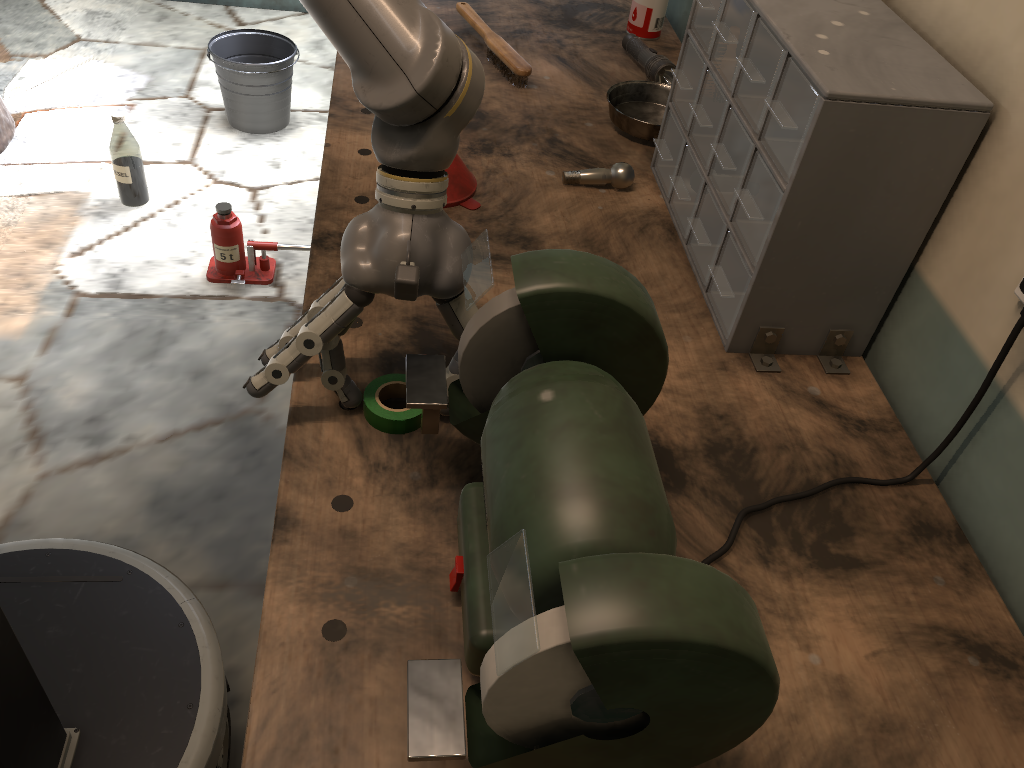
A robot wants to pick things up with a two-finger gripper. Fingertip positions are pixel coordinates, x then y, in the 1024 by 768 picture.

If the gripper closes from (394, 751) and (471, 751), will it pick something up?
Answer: Yes

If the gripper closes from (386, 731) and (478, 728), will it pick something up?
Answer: Yes

